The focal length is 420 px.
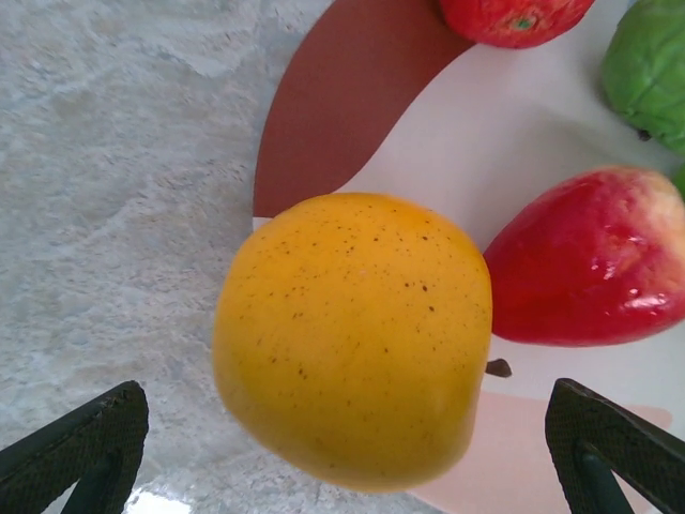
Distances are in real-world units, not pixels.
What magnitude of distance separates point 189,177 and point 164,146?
0.049ft

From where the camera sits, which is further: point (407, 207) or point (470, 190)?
point (470, 190)

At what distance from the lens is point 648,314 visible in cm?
12.8

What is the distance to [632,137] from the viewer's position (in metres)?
0.182

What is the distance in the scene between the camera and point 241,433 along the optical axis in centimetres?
15.7

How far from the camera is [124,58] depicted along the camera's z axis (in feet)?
0.515

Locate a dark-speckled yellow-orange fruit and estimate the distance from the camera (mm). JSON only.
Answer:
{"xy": [353, 337], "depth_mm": 93}

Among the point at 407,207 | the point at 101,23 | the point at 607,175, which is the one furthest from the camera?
the point at 101,23

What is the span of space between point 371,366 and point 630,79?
146 millimetres

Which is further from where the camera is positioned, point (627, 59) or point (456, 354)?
point (627, 59)

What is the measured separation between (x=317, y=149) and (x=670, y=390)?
0.593 ft

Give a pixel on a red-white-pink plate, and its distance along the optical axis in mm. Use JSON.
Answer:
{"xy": [503, 129], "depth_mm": 174}

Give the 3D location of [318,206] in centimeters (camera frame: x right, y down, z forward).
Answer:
(-0.6, -1.4, 11.2)

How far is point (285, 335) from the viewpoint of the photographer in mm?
95

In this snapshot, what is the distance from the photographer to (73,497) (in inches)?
3.16

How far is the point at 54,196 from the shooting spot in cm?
15.1

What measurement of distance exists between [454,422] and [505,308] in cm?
6.5

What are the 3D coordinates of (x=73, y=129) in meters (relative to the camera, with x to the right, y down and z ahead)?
(-0.099, -0.048, 0.153)

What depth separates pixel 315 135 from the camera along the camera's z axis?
0.161m

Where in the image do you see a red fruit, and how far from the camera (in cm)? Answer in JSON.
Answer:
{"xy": [589, 269], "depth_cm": 12.9}
